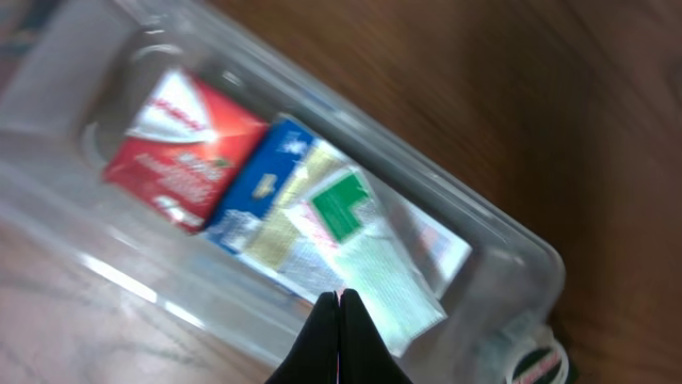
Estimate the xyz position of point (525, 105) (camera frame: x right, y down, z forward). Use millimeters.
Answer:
(158, -72, 289)

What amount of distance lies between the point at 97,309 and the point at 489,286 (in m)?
0.316

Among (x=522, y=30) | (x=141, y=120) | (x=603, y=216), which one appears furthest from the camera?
(x=603, y=216)

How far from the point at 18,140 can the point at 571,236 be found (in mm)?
446

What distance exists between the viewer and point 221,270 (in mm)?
267

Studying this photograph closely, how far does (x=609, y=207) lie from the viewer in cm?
30.8

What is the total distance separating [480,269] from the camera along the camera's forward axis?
29.6cm

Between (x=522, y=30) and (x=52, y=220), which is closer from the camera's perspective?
(x=52, y=220)

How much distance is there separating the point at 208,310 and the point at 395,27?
0.873 ft

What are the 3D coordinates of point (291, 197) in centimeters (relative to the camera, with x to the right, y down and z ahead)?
(-3.2, 0.5, 23.6)

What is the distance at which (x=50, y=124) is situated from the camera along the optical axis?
0.802 feet

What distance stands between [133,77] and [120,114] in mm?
29

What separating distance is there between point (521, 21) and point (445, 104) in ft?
0.308

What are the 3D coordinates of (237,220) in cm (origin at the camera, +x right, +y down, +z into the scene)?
(-6.9, 2.0, 23.5)

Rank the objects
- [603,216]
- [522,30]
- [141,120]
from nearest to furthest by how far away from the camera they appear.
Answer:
1. [141,120]
2. [522,30]
3. [603,216]

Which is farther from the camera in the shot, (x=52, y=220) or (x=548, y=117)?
(x=548, y=117)

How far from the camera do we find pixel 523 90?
288 mm

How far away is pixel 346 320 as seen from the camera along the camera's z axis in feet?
0.245

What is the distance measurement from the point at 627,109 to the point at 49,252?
1.587ft

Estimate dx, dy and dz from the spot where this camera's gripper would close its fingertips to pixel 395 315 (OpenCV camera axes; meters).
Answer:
(0.039, 0.048, 0.134)

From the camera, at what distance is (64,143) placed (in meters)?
0.247

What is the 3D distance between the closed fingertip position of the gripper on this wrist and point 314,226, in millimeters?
123

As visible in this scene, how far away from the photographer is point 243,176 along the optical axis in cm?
23.2

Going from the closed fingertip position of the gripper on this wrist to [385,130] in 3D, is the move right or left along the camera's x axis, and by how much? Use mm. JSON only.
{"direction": "right", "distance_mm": 38}

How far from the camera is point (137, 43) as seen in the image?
0.247 meters

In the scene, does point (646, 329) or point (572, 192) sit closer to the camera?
point (572, 192)

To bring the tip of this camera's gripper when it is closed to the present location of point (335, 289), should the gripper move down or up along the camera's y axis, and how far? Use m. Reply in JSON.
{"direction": "down", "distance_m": 0.036}
